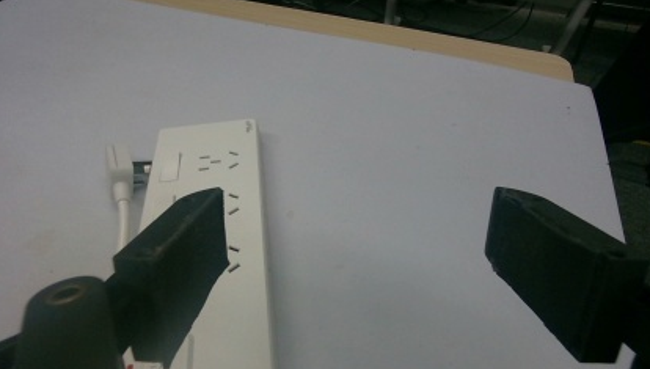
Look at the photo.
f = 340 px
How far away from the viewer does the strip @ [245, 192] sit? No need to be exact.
10in or so.
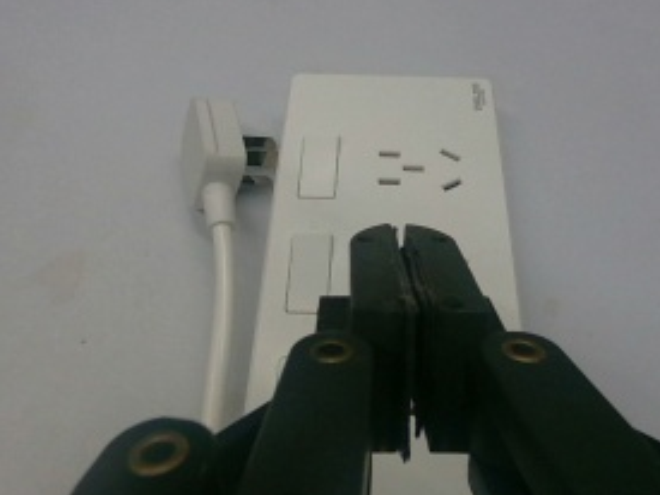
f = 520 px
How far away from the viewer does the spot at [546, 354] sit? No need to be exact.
3in or so.
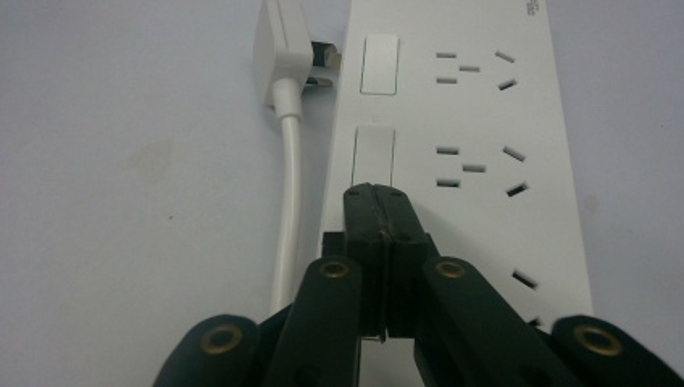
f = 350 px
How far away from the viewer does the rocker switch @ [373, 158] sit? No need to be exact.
5in or so.
